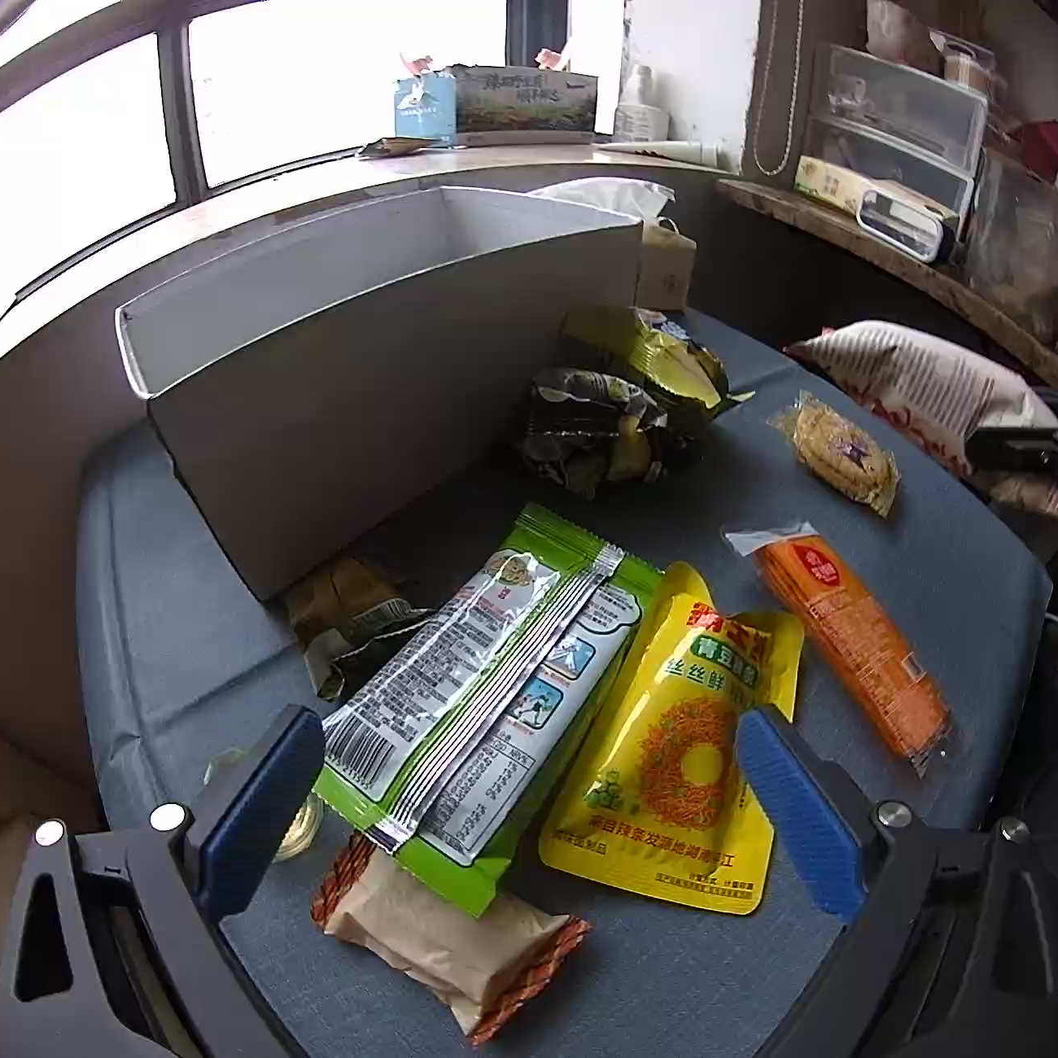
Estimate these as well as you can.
- Give me the direct distance from the green snack packet @ (x=455, y=744) to the white box @ (x=315, y=376). [centimetres] Digits only.
= 14.5
